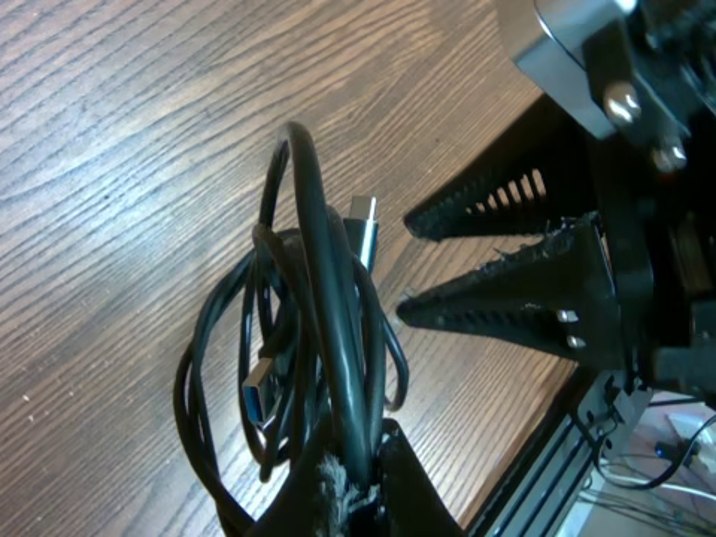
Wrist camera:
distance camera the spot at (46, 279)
25.2 centimetres

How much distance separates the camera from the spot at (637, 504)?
131.8 centimetres

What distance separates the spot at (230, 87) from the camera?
29.7 centimetres

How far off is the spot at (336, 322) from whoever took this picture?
8.5 centimetres

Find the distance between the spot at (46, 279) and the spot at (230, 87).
15.0 centimetres

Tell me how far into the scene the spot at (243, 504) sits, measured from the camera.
29.5 centimetres

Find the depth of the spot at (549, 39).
9.1 centimetres

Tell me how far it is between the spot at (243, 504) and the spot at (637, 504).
142.6 centimetres

